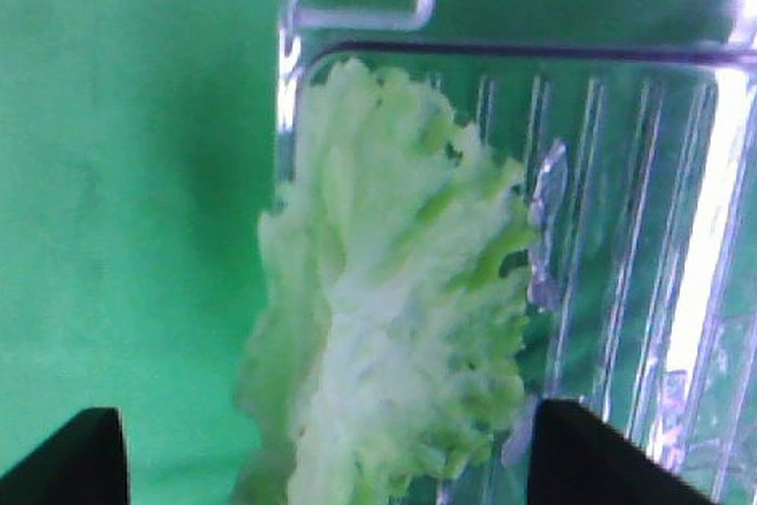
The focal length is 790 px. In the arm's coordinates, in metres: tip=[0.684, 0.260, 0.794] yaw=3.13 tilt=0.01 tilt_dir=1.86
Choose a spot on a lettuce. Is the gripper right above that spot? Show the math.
Lettuce: at (380, 380)
Going straight down, the gripper lands at: (320, 328)
Offset right in the picture ≈ 0.013 m
Offset up in the picture ≈ -0.015 m
Picture right, in the arm's axes = (cos(yaw), sin(yaw)) = (cos(3.13), sin(3.13)) = (-1.000, 0.012)
Picture up, in the arm's axes = (-sin(yaw), cos(yaw)) = (-0.012, -1.000)
Move = offset right * picture right + offset up * picture up = 0.013 * (-1.000, 0.012) + (-0.015) * (-0.012, -1.000) = (-0.013, 0.015) m
Goal = tip + move = (0.684, 0.260) + (-0.013, 0.015) = (0.671, 0.275) m
Distance to move = sqrt((-0.013)^2 + 0.015^2) = 0.01985 m
Lined up (within 0.02 m)? 0.01985 < 0.02, so yes
